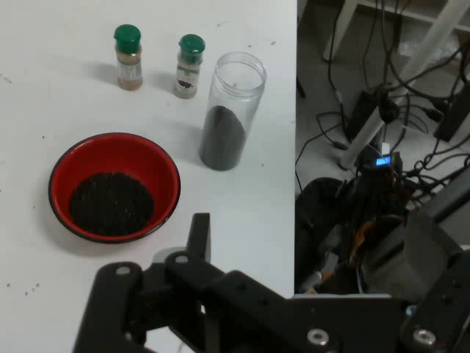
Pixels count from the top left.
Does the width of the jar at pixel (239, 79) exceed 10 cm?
no
